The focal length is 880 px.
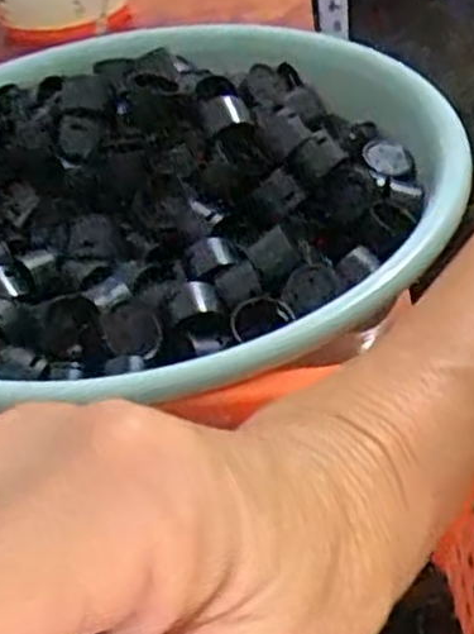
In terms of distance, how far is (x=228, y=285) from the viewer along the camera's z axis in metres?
0.355

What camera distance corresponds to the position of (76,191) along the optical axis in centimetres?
41.5

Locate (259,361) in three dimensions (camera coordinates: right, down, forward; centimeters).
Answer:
(0.9, 1.6, 30.8)

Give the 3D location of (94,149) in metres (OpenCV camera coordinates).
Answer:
(-0.065, -0.076, 0.425)

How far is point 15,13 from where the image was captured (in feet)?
2.529

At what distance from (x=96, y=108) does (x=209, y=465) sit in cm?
32.6

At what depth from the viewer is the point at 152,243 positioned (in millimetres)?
391

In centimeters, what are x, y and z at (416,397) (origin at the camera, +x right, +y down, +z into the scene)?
(4.2, 1.9, 19.8)

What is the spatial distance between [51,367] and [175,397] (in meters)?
0.064

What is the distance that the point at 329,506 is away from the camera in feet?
0.521

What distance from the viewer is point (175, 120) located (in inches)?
16.37

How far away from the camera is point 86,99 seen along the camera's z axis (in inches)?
17.49

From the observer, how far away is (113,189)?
0.408 m

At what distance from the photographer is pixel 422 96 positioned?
45.5 centimetres

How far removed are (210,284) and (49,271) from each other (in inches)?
2.99

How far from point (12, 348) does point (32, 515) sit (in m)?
0.230
